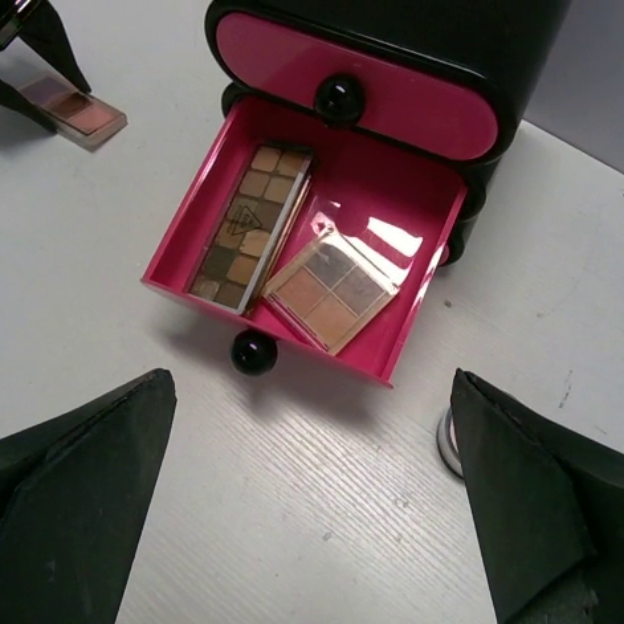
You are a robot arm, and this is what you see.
How far must I push the gripper forward so the fingertips line up with the square tan palette @ (330, 282)? Answer in centimetres.
16.0

Find: distance between gripper tips and the brown rectangular palette @ (249, 223). Answer in centimetres.
23.3

Where does the square tan palette @ (330, 282) sit laterally compared with the fingertips? Answer in centimetres.
right: 0.3

